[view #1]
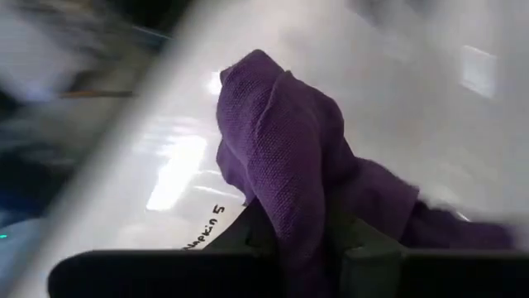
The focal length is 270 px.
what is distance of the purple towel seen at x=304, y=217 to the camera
0.071 m
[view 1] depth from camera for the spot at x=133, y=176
0.316 m
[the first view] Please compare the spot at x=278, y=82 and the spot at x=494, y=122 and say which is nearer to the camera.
the spot at x=278, y=82
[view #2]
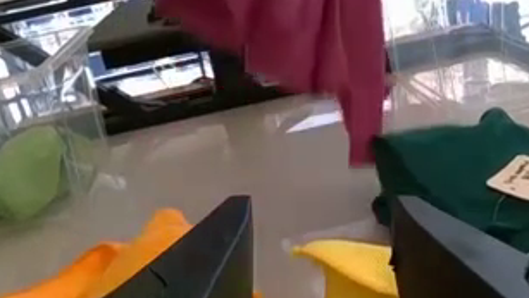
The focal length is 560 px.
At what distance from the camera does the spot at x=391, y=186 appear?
0.401 m
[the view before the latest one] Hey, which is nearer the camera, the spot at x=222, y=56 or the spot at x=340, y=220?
the spot at x=340, y=220
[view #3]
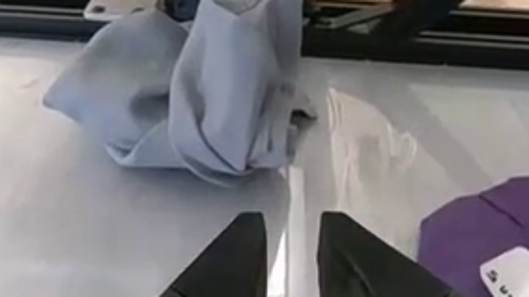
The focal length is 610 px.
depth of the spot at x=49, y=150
0.339 m
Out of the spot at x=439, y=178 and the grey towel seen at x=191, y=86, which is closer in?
the grey towel seen at x=191, y=86
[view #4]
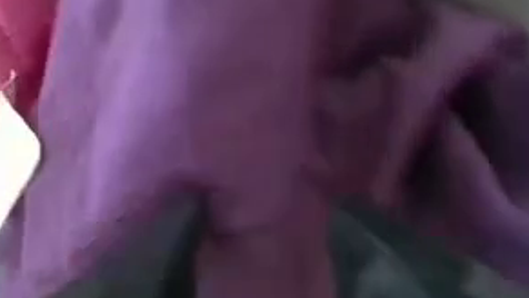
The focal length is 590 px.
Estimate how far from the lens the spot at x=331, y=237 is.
0.106 m
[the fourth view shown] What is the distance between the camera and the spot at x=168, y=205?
0.103 m
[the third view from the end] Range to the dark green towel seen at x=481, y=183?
0.369 m
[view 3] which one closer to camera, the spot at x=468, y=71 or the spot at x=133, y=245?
the spot at x=133, y=245
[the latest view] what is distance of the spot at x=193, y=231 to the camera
0.091 m
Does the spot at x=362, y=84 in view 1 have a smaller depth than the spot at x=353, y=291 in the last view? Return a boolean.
false
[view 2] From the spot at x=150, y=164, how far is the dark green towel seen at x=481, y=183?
0.379 m
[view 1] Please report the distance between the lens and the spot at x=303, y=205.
0.072 m
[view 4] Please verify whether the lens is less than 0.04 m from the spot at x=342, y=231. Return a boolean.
false
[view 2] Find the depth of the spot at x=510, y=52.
0.555 m
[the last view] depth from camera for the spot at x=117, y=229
0.104 m
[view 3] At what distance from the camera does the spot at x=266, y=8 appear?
0.297 m
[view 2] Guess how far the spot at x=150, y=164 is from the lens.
0.635 m
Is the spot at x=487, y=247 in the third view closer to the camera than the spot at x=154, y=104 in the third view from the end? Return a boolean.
true
